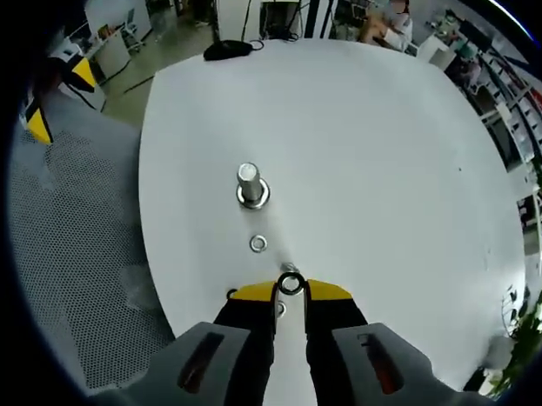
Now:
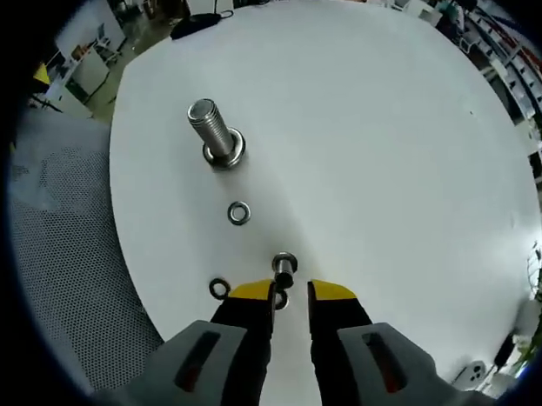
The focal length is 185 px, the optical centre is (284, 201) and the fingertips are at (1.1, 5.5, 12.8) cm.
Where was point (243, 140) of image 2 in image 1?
[268, 189]
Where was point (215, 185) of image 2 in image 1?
[241, 221]
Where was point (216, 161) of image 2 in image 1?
[245, 203]
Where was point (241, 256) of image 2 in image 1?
[255, 275]
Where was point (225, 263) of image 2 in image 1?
[240, 279]
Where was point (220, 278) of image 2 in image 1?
[235, 289]
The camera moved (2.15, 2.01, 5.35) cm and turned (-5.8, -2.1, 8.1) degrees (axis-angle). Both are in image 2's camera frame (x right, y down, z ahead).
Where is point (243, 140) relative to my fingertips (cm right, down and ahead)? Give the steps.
Match in image 1: (268, 189)
Lens distortion: too large to triangulate
Estimated depth ≈ 14.8 cm
Right of the camera ≈ -3.5 cm
Down from the camera ≈ -5.2 cm
Offset = (right, down, depth) − fingertips = (-3.5, -5.2, 14.8) − (1.1, 5.5, 12.8) = (-4.6, -10.7, 2.0) cm
Would closing now pinch that exact spot? no
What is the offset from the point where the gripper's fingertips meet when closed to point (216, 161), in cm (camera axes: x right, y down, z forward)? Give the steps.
Match in image 1: (245, 203)
Lens distortion: too large to triangulate
Estimated depth ≈ 14.4 cm
Right of the camera ≈ -5.7 cm
Down from the camera ≈ -3.3 cm
Offset = (right, down, depth) − fingertips = (-5.7, -3.3, 14.4) − (1.1, 5.5, 12.8) = (-6.8, -8.8, 1.6) cm
Would closing now pinch that exact spot? no
